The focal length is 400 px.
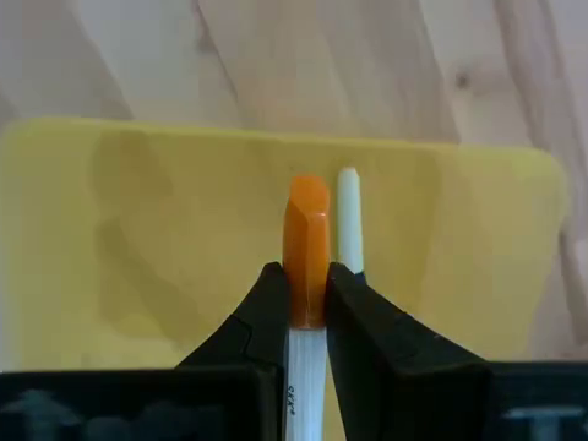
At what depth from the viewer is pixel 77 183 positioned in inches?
7.02

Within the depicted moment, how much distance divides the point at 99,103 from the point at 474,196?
7.32 inches

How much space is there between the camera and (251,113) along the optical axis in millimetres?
181

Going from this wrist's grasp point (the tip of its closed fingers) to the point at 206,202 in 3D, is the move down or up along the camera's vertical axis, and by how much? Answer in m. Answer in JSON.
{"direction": "up", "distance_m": 0.027}

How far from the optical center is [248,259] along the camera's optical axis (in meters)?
0.202

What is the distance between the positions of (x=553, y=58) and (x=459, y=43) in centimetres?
4.8

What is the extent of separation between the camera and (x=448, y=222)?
212 mm

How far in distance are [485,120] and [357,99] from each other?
0.215 ft

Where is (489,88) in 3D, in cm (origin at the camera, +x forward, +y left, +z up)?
(19.3, -9.2, 6.2)

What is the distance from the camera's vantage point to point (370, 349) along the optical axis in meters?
0.069

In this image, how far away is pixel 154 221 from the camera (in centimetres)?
18.9

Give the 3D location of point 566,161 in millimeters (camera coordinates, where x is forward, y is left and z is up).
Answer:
(211, -140, 31)

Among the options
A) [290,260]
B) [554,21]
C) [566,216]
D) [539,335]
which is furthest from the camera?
[539,335]

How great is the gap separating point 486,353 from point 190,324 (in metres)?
0.174

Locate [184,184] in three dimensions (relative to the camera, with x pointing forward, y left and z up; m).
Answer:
(0.186, 0.052, 0.017)

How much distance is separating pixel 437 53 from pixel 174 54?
118 mm

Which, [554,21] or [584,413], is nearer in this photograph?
[584,413]

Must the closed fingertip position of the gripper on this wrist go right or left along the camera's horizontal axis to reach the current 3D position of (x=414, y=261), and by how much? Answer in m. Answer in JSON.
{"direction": "right", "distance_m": 0.059}

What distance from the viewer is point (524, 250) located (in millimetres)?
225

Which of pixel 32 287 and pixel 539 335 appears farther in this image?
pixel 539 335

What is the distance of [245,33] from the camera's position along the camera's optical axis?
0.170 meters

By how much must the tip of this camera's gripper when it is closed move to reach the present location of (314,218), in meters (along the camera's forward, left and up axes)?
(-0.017, 0.000, 0.019)

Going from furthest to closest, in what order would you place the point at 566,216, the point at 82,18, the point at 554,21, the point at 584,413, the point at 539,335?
the point at 539,335 → the point at 566,216 → the point at 554,21 → the point at 82,18 → the point at 584,413

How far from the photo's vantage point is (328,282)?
0.096 metres

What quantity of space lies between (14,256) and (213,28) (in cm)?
14.1

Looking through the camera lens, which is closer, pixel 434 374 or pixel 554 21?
pixel 434 374

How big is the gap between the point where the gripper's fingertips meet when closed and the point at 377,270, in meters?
0.111
